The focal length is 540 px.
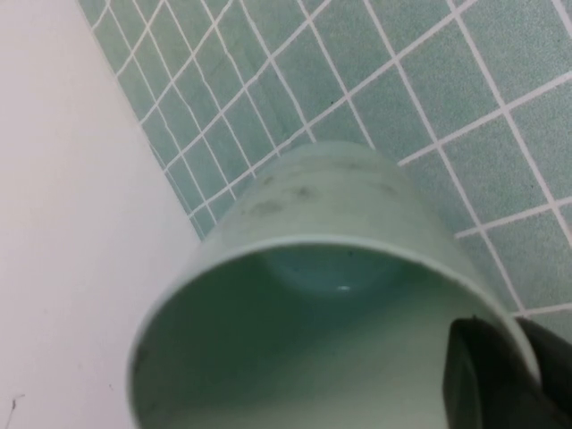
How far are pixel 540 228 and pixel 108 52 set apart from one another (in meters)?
0.41

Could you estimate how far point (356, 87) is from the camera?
30.8 centimetres

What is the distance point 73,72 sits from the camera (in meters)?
0.50

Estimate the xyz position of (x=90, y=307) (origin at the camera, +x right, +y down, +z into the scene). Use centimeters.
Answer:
(-15.7, 7.1, 44.4)

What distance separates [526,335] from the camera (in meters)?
0.10

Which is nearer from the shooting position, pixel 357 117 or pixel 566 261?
pixel 566 261

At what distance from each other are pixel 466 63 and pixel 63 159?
1.144 feet

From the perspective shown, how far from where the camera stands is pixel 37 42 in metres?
0.49

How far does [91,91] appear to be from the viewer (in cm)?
50.3

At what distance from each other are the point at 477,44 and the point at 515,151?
5.2cm

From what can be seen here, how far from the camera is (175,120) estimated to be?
46.8 cm

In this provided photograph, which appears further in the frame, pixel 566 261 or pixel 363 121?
pixel 363 121

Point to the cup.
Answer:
(340, 269)

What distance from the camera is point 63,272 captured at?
44.0cm

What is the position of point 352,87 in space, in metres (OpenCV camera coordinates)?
(0.040, -0.077, 0.310)

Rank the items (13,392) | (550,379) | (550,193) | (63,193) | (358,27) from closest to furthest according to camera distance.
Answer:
(550,379)
(550,193)
(358,27)
(13,392)
(63,193)

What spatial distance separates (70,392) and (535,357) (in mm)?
397

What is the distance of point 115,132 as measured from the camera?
50.3 cm
